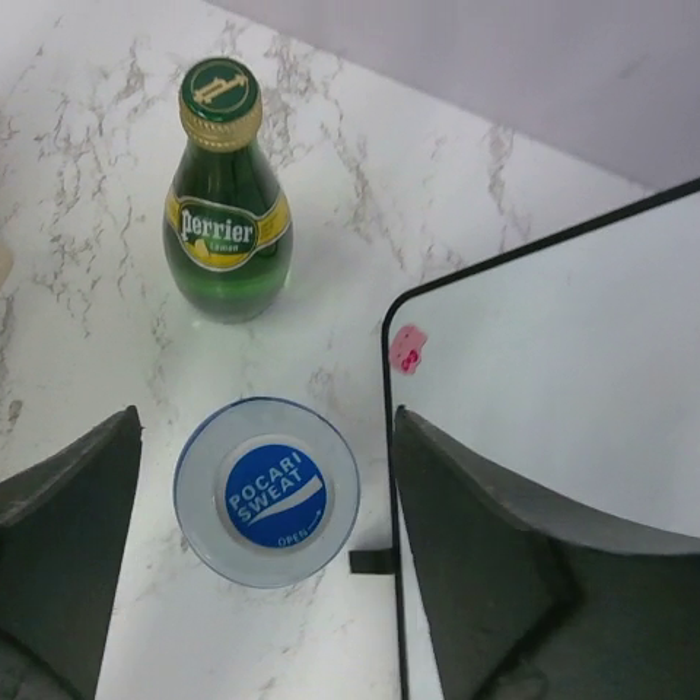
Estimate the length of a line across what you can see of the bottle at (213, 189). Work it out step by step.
Real size ≈ 4.7 cm
Endpoints: (169, 189), (280, 189)
Apparent size = 280 - 169 = 111 px
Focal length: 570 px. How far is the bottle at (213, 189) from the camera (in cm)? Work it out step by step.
Distance from the camera = focal length · real size / apparent size = 570 · 4.7 / 111 = 24.1 cm
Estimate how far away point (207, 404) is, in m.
0.35
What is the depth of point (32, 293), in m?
0.36
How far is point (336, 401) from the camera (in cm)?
35.3
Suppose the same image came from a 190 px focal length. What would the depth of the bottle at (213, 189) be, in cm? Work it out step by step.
Distance from the camera = focal length · real size / apparent size = 190 · 4.7 / 111 = 8.0 cm
